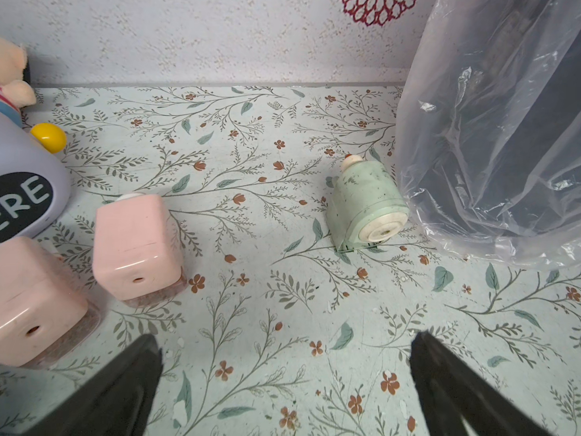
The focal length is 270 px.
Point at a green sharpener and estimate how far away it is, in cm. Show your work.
Position in the image: (367, 211)
Endpoints: (342, 171), (379, 242)
Size in pixels = sqrt((379 - 342)^2 + (242 - 171)^2) = 80 px
Real size: about 7.4 cm
Depth = focal length * real size / size in pixels = 270 * 7.4 / 80 = 25.0 cm
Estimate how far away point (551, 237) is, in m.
0.233
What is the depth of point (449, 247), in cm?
30.2
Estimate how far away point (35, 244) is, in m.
0.209
